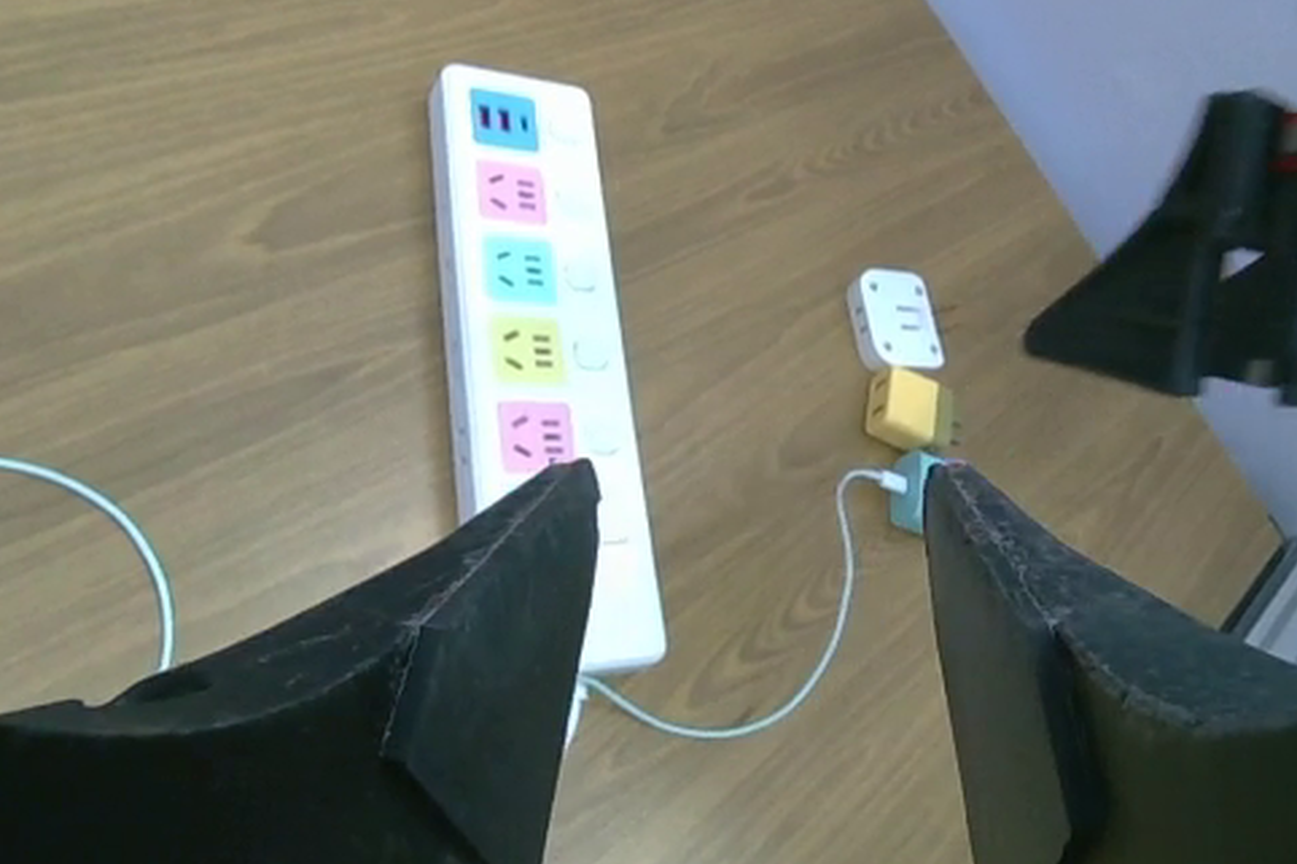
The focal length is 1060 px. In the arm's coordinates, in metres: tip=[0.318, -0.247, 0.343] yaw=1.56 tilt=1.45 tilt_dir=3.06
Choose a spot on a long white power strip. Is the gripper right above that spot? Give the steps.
Long white power strip: pixel (539, 391)
Spot straight below the gripper: (330, 794)
Gap right in the image ≈ 0.047 m
Gap up in the image ≈ 0.170 m
Image right, in the arm's axes = (cos(yaw), sin(yaw)) = (cos(1.56), sin(1.56)) = (0.011, 1.000)
Image up, in the arm's axes = (-sin(yaw), cos(yaw)) = (-1.000, 0.011)
Move = gap right × image right + gap up × image up = 0.047 × (0.011, 1.000) + 0.170 × (-1.000, 0.011) = (-0.169, 0.049) m
New position = tip + move = (0.318, -0.247) + (-0.169, 0.049) = (0.149, -0.198) m
Distance to move = √((-0.169)² + 0.049²) = 0.176 m
Lined up (within 0.02 m)? 0.176 ≥ 0.02, so no
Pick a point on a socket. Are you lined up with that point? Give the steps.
Socket: pixel (515, 262)
Spot straight below the gripper: (330, 794)
Gap right in the image ≈ 0.027 m
Gap up in the image ≈ 0.231 m
Image right, in the arm's axes = (cos(yaw), sin(yaw)) = (cos(1.56), sin(1.56)) = (0.011, 1.000)
Image up, in the arm's axes = (-sin(yaw), cos(yaw)) = (-1.000, 0.011)
Move = gap right × image right + gap up × image up = 0.027 × (0.011, 1.000) + 0.231 × (-1.000, 0.011) = (-0.231, 0.030) m
New position = tip + move = (0.318, -0.247) + (-0.231, 0.030) = (0.087, -0.217) m
Distance to move = √((-0.231)² + 0.030²) = 0.233 m
Lined up (within 0.02 m)? 0.233 ≥ 0.02, so no
